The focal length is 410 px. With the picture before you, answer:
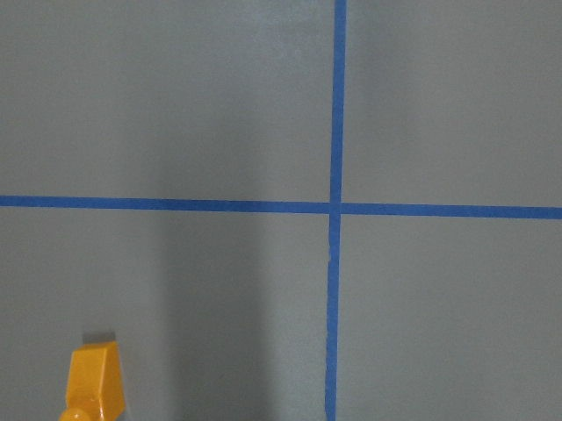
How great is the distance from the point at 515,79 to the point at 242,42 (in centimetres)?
23.5

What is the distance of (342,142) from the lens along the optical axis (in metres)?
0.35

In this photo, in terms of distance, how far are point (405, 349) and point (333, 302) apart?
0.07 metres

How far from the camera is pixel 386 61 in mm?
347

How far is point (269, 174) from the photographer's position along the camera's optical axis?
1.166 feet

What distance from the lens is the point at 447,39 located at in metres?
0.34

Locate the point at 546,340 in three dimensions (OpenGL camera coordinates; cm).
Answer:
(22.8, -11.4, -34.8)

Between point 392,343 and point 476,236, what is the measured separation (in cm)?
11.7

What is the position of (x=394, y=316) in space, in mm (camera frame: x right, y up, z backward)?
(98, -93, -354)

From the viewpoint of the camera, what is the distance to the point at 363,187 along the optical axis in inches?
13.85

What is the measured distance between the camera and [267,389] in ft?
1.19

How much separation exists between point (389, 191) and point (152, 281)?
224 mm

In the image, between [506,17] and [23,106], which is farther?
[23,106]

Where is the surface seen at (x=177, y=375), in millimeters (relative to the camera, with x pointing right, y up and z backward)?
(-94, -150, -366)

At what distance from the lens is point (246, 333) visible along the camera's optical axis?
36.1 centimetres

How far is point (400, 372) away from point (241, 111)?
0.27m

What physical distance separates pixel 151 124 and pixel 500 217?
1.030 feet

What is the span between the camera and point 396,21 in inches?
13.60

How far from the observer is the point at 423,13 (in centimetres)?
34.4
